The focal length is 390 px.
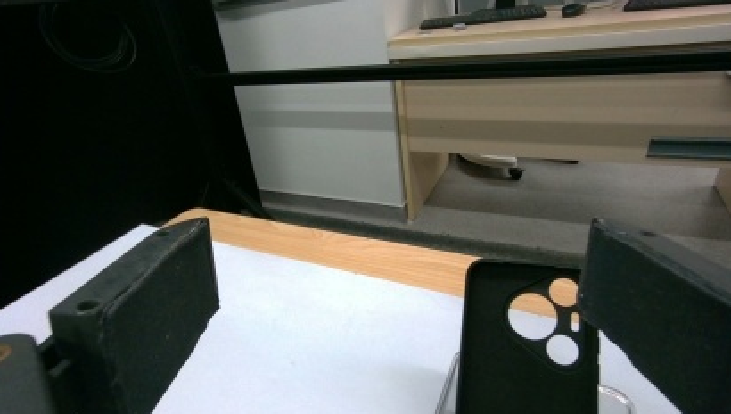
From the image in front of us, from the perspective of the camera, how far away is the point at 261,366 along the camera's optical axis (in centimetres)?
35.7

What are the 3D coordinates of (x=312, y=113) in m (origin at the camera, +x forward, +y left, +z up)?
(1.637, 0.223, 0.396)

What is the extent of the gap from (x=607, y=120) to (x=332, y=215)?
3.796 feet

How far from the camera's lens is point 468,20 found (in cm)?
142.0

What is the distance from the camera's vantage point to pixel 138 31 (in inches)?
53.05

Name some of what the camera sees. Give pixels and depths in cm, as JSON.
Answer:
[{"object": "case", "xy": [521, 359], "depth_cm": 24.0}]

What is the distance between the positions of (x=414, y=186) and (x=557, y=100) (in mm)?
655

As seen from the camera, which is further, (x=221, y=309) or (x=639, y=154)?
(x=639, y=154)

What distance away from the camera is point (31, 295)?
49.8 centimetres

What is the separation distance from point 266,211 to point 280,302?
5.239 feet

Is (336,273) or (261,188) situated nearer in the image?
(336,273)

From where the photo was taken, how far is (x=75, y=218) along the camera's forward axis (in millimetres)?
1277

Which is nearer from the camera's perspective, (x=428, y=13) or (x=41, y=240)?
(x=41, y=240)

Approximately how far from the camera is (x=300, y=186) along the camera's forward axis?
188.9 centimetres

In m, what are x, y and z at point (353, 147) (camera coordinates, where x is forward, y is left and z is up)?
(1.634, 0.049, 0.252)

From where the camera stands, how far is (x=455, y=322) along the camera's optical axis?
375 millimetres

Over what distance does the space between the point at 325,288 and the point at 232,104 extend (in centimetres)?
124.1

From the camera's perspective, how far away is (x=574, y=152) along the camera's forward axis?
129.3 centimetres
